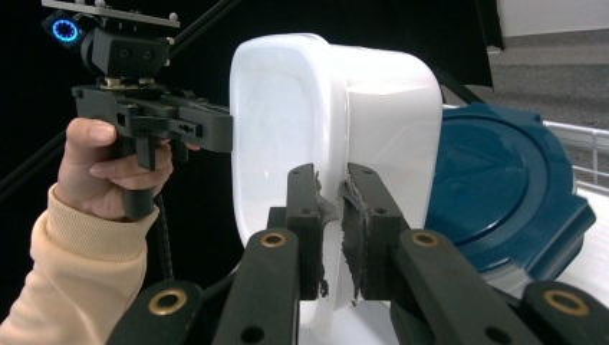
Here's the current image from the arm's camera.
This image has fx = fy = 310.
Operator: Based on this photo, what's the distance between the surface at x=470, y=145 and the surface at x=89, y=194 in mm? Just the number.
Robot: 315
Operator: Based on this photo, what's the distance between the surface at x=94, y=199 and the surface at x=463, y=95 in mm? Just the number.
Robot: 1434
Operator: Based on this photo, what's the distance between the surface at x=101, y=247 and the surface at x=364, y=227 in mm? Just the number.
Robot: 305
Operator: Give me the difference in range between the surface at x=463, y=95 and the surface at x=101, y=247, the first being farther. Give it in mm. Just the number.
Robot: 1057
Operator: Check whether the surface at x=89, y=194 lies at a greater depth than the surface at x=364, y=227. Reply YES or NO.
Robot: YES
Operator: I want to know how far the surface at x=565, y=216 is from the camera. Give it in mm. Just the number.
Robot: 156
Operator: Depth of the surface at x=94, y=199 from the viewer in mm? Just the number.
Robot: 282
